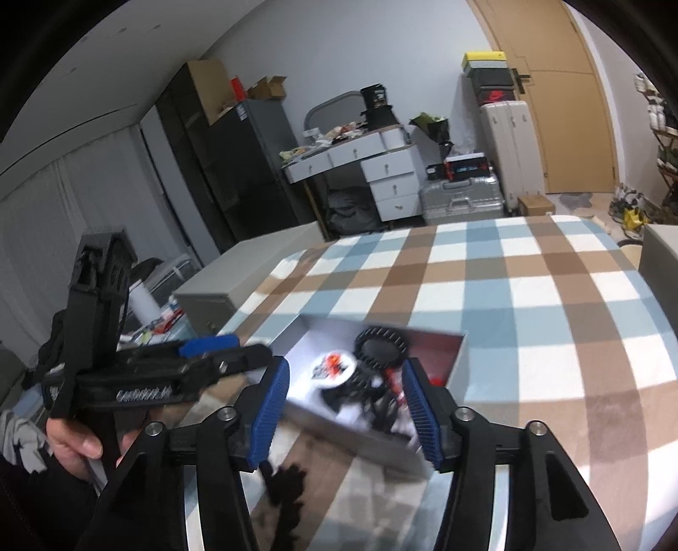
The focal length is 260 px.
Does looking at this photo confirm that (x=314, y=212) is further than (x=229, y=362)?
Yes

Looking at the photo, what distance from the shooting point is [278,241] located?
70.4 cm

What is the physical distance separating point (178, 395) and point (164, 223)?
3.49 meters

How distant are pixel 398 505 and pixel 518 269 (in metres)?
0.32

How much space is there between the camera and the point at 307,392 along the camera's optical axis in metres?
0.27

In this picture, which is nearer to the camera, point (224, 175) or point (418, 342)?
point (418, 342)

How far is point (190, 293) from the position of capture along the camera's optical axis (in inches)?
25.05

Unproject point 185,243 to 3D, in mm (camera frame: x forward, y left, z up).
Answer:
(2804, 2031, 651)

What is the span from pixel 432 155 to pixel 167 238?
309.3cm

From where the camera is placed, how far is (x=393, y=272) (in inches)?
16.72

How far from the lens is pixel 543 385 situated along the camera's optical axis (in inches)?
6.55

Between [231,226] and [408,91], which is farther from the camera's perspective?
[231,226]

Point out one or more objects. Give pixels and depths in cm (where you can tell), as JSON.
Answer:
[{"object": "box", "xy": [461, 368], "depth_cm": 17.0}, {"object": "badge", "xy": [333, 367], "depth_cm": 22.0}, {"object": "bracelet", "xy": [380, 347]}]

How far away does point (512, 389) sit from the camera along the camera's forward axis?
18.0cm

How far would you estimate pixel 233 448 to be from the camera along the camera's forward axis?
0.207 feet

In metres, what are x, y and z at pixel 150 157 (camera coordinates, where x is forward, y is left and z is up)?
(2.193, 2.409, 1.690)

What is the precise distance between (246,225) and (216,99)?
1.36 meters

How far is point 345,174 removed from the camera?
2076 millimetres
